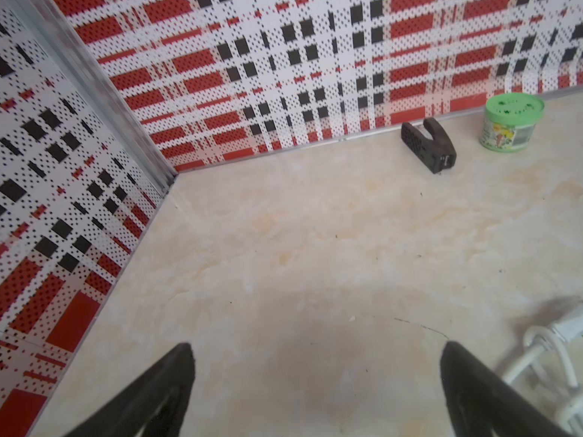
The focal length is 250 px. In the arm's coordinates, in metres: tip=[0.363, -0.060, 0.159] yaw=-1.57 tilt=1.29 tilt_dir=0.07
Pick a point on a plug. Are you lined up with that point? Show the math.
Plug: at (579, 322)
Spot straight below the gripper: (358, 433)
Error right in the image ≈ 0.185 m
Error up in the image ≈ 0.056 m
Image right, in the arm's axes = (cos(yaw), sin(yaw)) = (cos(-1.57), sin(-1.57)) = (0.001, -1.000)
Image up, in the arm's axes = (-sin(yaw), cos(yaw)) = (1.000, 0.001)
Move = error right × image right + error up × image up = 0.185 × (0.001, -1.000) + 0.056 × (1.000, 0.001) = (0.056, -0.185) m
Goal = tip + move = (0.363, -0.060) + (0.056, -0.185) = (0.419, -0.245) m
Distance to move = √(0.056² + (-0.185)²) = 0.193 m
Lined up (within 0.02 m)? 0.193 ≥ 0.02, so no
